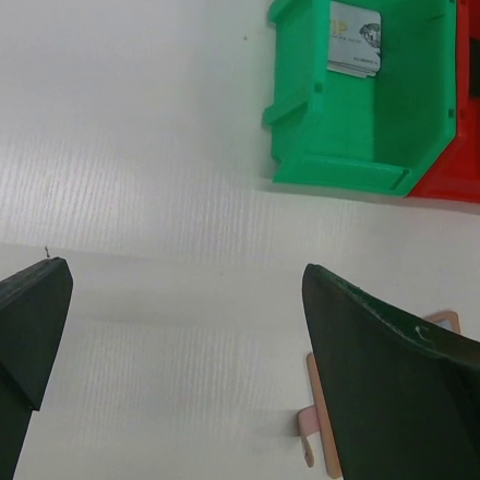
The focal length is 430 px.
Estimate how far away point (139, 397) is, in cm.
30.7
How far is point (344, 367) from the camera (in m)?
0.105
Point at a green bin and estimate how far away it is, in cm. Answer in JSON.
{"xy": [347, 131], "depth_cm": 37.0}
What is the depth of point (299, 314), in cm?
34.7
